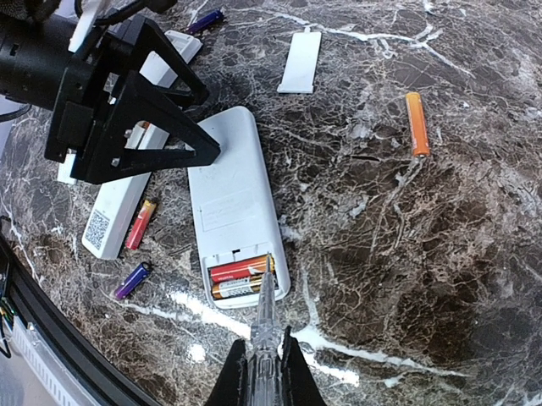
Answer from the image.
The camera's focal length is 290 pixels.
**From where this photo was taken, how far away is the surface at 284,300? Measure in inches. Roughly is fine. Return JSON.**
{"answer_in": 7}

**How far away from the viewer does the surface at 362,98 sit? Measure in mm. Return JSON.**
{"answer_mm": 180}

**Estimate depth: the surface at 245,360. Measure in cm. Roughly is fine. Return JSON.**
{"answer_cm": 7}

